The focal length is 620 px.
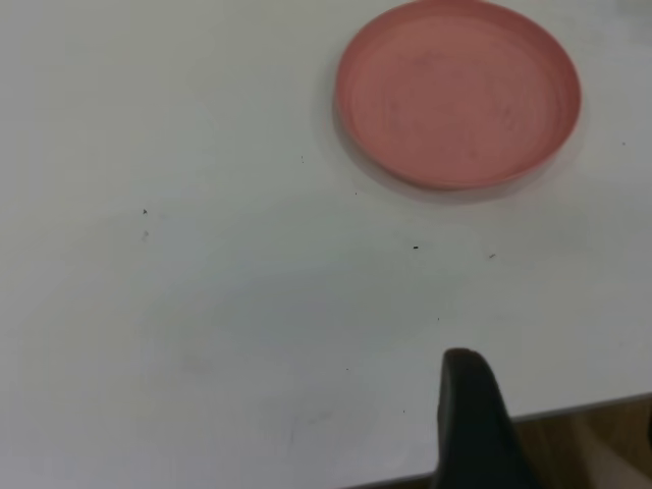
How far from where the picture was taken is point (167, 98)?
1.774ft

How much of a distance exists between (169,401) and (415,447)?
0.546ft

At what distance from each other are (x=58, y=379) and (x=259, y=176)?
0.686 ft

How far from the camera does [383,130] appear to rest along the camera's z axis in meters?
0.515

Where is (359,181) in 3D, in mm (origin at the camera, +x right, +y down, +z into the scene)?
(21, -56, 500)

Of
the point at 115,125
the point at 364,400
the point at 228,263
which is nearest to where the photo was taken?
the point at 364,400

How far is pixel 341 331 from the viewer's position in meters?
0.444

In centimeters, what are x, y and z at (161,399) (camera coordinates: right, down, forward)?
(-11.6, 10.0, 42.4)

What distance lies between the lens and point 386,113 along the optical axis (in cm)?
52.2

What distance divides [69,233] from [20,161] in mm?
85

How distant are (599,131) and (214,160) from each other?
1.039 feet

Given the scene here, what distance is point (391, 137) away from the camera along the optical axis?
20.17 inches

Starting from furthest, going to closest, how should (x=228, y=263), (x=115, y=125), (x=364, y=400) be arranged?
(x=115, y=125)
(x=228, y=263)
(x=364, y=400)

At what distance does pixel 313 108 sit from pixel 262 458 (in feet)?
0.946

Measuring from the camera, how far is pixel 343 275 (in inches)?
18.23

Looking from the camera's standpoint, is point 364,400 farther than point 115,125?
No

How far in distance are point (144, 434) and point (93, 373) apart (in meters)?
0.058

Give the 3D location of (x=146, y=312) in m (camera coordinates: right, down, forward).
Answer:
(-0.135, 0.044, 0.453)

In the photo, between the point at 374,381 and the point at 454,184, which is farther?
the point at 454,184

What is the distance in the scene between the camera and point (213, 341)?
17.40 inches

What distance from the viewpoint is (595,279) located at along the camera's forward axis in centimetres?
45.9

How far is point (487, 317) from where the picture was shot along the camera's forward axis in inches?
17.60

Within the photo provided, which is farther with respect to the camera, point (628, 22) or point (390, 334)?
point (628, 22)
